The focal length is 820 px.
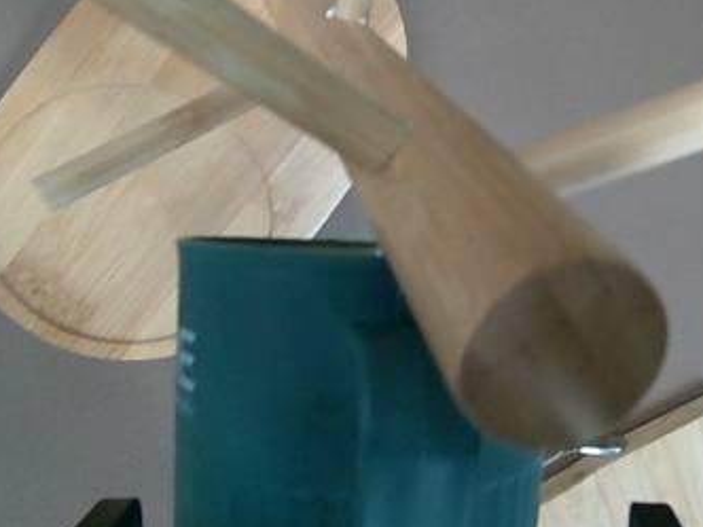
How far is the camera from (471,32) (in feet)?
1.190

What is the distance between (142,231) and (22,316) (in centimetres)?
6.5

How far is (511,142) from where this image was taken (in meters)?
0.389

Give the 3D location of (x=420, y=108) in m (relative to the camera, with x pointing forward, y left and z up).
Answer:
(0.131, -0.011, 0.025)

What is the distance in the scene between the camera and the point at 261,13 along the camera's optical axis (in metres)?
0.334

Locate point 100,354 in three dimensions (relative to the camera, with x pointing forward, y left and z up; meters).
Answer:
(0.389, 0.114, -0.041)

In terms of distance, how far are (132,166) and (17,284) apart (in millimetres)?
170

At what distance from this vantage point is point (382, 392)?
129 mm

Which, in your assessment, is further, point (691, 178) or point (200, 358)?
point (691, 178)

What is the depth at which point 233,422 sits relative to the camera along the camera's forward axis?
0.148m

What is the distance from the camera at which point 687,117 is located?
0.109 metres

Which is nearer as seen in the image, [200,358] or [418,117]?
[418,117]

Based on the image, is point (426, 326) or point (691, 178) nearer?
point (426, 326)

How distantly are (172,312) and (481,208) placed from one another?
310 millimetres

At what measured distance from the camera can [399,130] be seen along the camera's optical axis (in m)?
0.119

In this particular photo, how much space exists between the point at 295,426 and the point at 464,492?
30 millimetres

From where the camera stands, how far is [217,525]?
0.500ft

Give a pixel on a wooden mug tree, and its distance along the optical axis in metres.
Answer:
[452, 221], 0.095 metres
